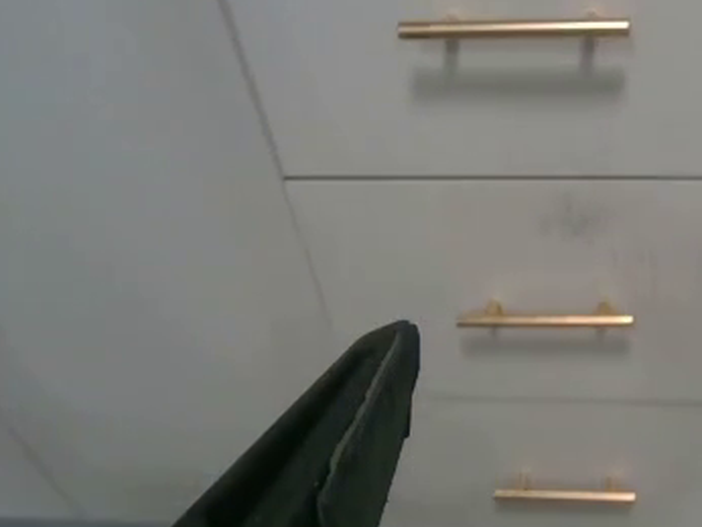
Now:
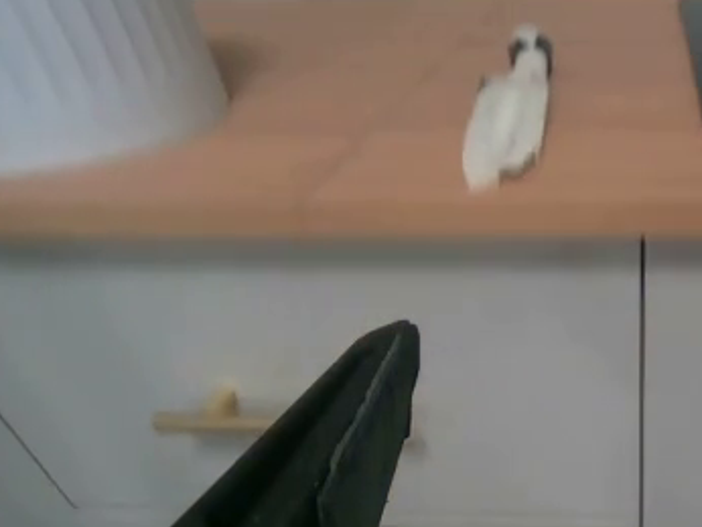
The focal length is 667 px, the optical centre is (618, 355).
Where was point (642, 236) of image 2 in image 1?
out of view
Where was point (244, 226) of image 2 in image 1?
out of view
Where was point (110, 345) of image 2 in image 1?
out of view
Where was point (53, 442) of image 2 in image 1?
[280, 86]
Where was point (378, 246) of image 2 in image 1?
out of view
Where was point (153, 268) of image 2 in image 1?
out of view
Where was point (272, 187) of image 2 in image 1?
out of view
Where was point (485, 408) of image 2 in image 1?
[690, 30]
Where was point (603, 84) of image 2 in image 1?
out of view
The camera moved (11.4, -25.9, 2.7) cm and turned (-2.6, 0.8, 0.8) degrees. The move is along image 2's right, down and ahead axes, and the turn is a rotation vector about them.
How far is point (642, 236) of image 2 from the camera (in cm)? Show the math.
Same point in image 1: out of view, so can't triangulate
Depth ≈ 30.1 cm
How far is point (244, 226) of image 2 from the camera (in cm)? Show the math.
Same point in image 1: out of view, so can't triangulate
Depth ≈ 29.1 cm
